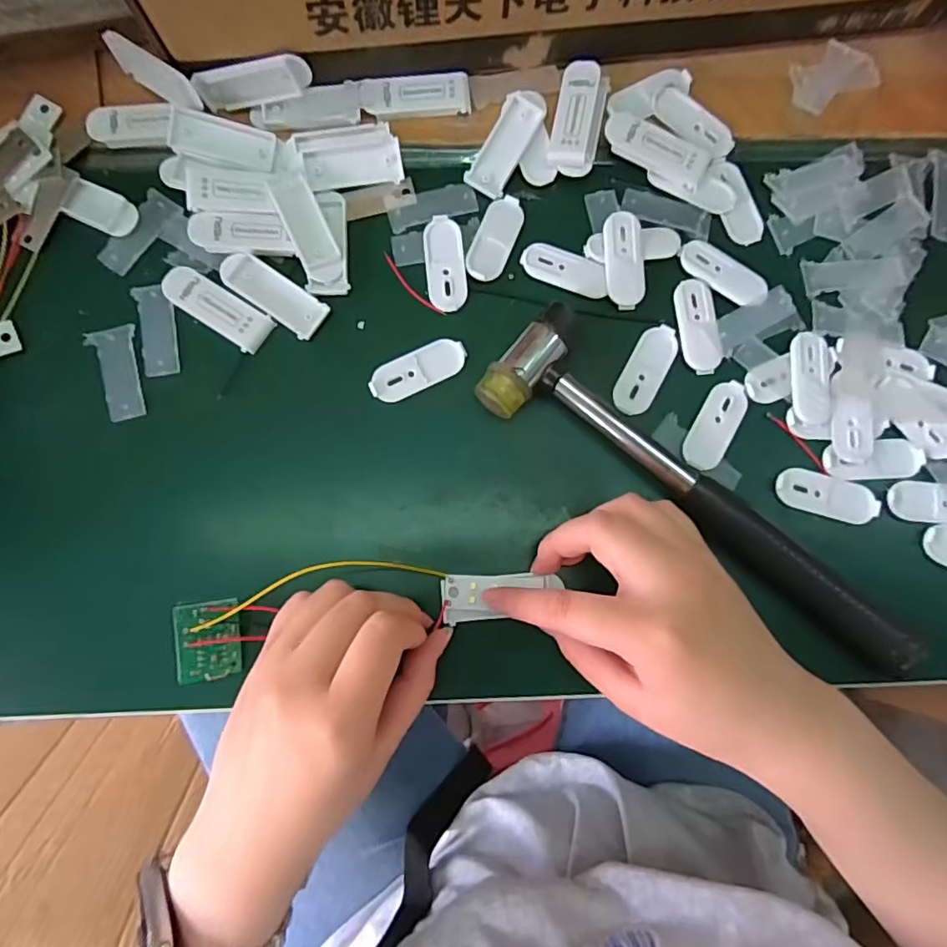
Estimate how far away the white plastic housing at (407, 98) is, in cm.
29.6
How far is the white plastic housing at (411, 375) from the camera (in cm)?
28.2
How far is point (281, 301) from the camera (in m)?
0.281
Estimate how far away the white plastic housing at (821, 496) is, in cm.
27.7
